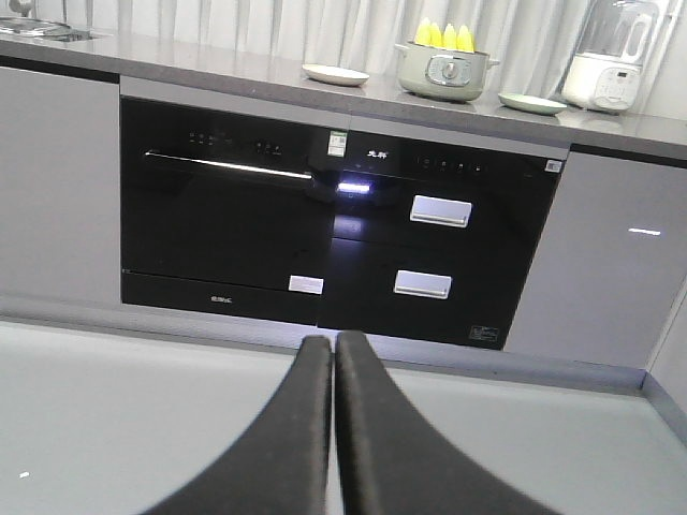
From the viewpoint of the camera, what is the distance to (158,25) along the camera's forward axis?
1.867 metres

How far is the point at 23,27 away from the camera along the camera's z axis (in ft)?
4.962

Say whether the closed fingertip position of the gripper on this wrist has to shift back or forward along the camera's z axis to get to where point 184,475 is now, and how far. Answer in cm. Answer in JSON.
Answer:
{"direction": "forward", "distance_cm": 106.0}

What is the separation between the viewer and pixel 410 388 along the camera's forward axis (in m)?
1.596

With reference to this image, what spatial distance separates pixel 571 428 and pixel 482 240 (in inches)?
23.40

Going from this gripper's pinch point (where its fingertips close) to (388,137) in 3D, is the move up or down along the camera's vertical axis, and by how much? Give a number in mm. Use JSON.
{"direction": "up", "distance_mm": 286}

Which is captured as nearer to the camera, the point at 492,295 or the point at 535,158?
the point at 535,158

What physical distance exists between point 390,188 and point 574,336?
761 mm

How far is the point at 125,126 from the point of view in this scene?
137.1 cm

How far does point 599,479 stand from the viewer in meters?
1.367

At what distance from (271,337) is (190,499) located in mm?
1620

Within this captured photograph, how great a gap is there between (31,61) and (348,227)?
0.899 meters

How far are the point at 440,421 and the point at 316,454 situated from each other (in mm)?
1526

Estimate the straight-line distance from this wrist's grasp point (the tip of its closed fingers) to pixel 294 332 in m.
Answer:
1.547

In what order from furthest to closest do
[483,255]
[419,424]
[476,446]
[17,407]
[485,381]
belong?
[485,381] > [483,255] > [476,446] > [17,407] > [419,424]

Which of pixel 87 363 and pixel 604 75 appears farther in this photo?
pixel 604 75

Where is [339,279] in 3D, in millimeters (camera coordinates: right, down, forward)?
(26, 129, 1563)

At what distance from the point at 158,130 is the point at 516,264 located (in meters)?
1.058

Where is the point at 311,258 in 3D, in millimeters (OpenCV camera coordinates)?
(-55, 65, 1532)

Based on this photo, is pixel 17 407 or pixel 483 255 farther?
pixel 483 255

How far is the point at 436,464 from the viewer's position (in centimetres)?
6.9

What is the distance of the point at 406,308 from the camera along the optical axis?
1.608 m

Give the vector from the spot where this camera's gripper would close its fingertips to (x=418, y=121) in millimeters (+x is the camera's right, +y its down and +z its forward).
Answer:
(224, -323, 1253)

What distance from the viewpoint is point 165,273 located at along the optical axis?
1.543m

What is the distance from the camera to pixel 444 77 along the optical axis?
1416 millimetres

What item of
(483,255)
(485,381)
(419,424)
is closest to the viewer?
(419,424)

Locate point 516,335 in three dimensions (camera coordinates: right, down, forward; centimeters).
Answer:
(57.2, 30.7, 164.8)
